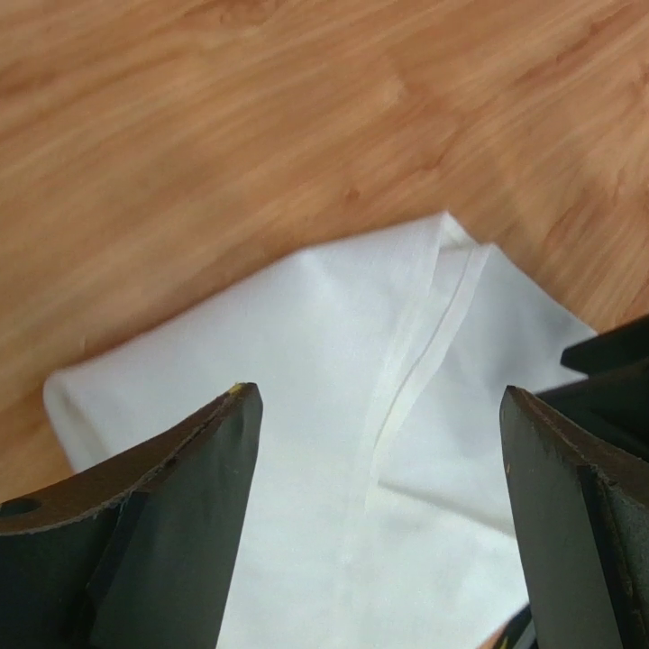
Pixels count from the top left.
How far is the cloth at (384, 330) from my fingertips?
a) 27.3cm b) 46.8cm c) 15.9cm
c) 15.9cm
